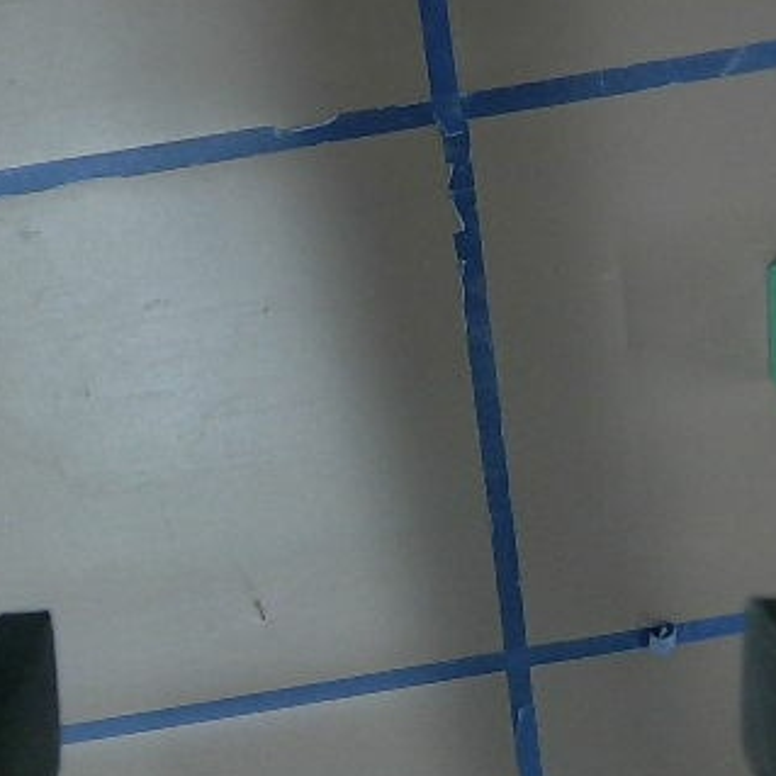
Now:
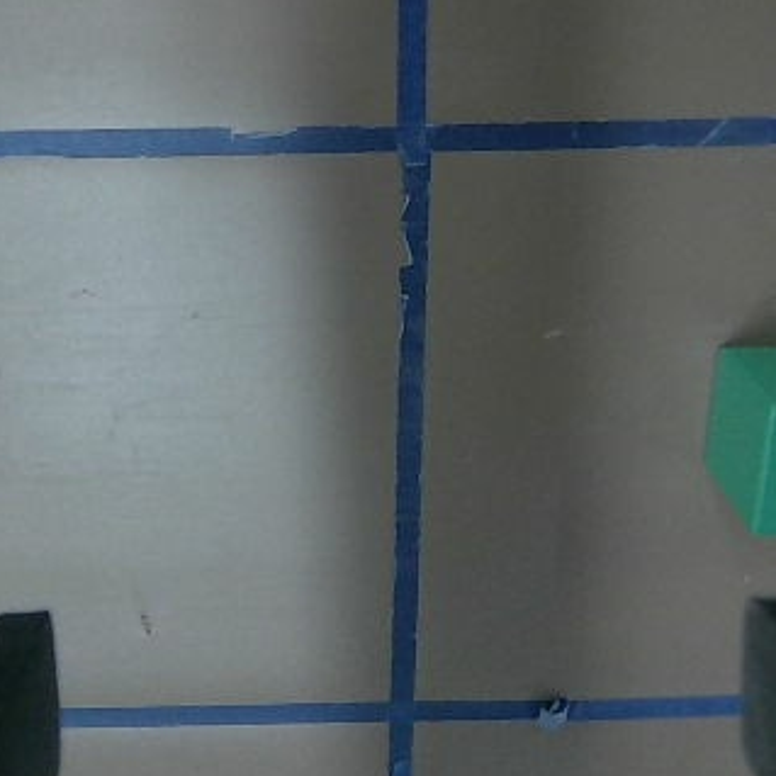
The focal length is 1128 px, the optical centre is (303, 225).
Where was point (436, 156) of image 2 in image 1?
[473, 123]
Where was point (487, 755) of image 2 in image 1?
[601, 691]
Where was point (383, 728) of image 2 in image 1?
[501, 678]
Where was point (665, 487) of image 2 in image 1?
[735, 408]
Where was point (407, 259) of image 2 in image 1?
[459, 225]
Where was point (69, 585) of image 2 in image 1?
[183, 584]
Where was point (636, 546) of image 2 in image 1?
[715, 468]
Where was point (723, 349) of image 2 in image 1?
[774, 265]
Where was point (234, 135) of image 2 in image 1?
[279, 131]
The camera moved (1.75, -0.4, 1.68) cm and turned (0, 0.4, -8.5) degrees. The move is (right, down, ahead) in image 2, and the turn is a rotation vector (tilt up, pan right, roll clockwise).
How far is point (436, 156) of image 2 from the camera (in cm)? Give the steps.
Same point in image 1: (473, 123)
Lens distortion: small
Without the rotation = (473, 123) rotated by (0, -0.4, 8.5) degrees = (478, 149)
Disparity in x = 478 − 436 = 42 px
Pixels from centre = 478 − 303 = 175 px
Depth = (focal length × move right − pixels from centre × move ahead) / disparity = (1128 × 1.75 − 175 × 1.68) / 42 = (1974 − 294) / 42 = 1680 / 42 = 40.0 cm
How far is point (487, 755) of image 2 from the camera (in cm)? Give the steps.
Same point in image 1: (601, 691)
Lens distortion: small
Without the rotation = (601, 691) rotated by (0, -0.4, 8.5) degrees = (521, 729)
Disparity in x = 521 − 487 = 34 px
Pixels from centre = 521 − 303 = 218 px
Depth = (focal length × move right − pixels from centre × move ahead) / disparity = (1128 × 1.75 − 218 × 1.68) / 34 = (1974 − 366.24) / 34 = 1607.76 / 34 = 47.3 cm
